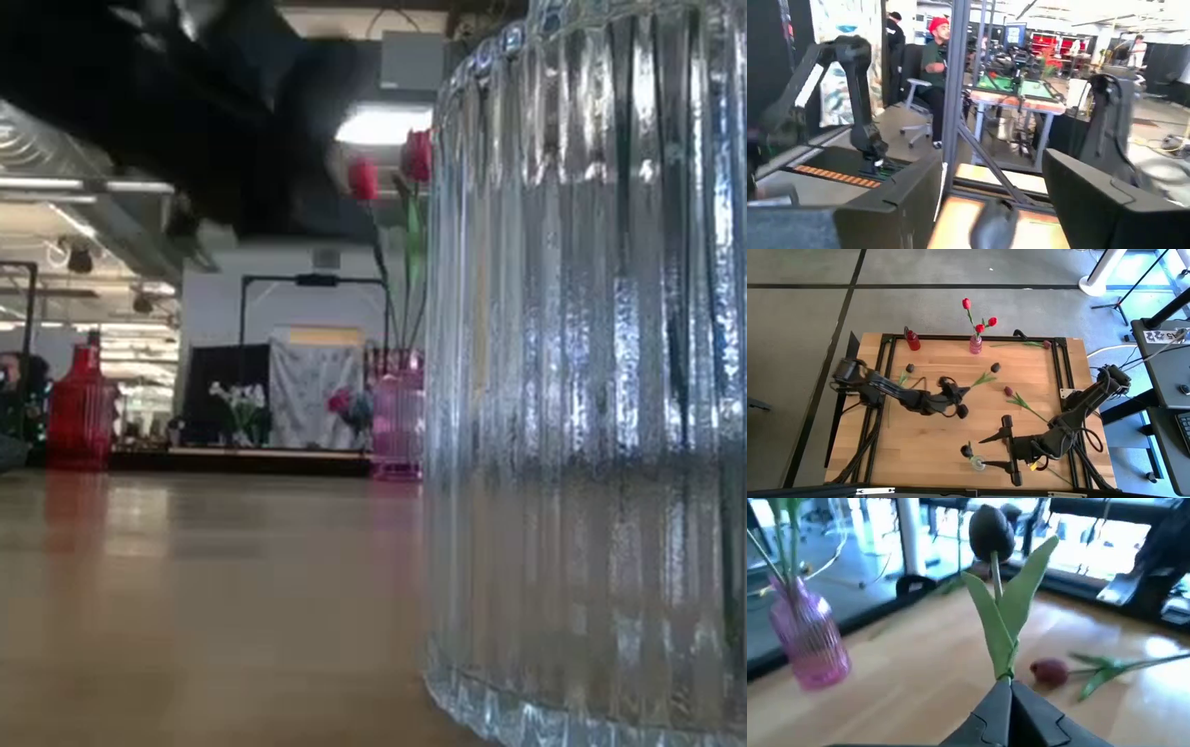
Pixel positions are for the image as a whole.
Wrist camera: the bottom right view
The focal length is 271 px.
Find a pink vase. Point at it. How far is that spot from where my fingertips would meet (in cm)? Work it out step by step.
Where the fingertips would meet: at (1008, 696), depth ≈ 11.0 cm
Pink vase: at (810, 640), depth ≈ 28.8 cm
Forward = object depth − fingertip depth = 28.8 − 11.0 = 17.8 cm
Right of the fingertips ≈ -19.6 cm
Down from the fingertips ≈ -2.9 cm
Straight-line distance = √(forward² + right² + down²) = √(17.8² + (-19.6)² + (-2.9)²) = 26.6 cm
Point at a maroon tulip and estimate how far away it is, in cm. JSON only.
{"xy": [1049, 671], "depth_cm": 33.3}
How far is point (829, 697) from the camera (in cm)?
31.3
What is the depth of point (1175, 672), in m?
0.372
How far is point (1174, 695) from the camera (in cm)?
33.3
